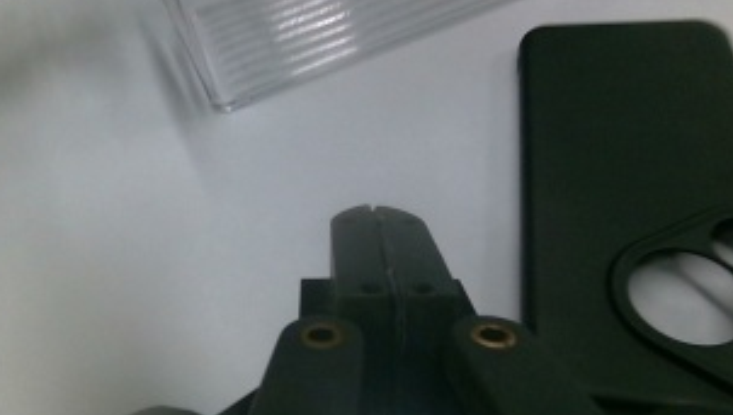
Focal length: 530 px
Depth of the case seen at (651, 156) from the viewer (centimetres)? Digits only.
18.1
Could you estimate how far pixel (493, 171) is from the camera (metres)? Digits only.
0.199
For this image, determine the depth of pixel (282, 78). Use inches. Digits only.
9.7
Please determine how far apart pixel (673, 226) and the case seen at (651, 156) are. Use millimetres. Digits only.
29
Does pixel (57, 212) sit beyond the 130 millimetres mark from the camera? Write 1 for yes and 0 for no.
1
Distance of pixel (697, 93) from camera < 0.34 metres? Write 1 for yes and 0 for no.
1
